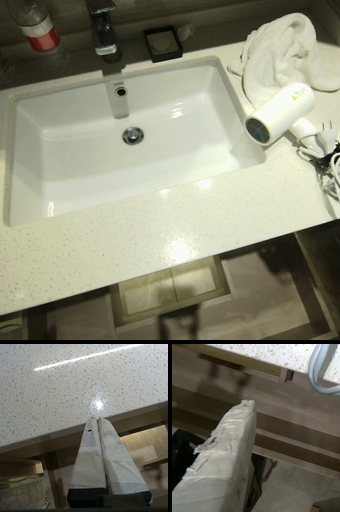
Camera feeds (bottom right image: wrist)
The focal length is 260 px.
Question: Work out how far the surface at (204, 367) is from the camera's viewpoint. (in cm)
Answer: 95.3 cm

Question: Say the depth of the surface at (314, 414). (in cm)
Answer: 87.8 cm

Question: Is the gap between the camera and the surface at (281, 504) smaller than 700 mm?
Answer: no

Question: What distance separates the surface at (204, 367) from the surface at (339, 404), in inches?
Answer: 19.5 in

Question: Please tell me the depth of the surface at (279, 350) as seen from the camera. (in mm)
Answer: 284 mm

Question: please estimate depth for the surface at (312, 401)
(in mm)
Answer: 863 mm

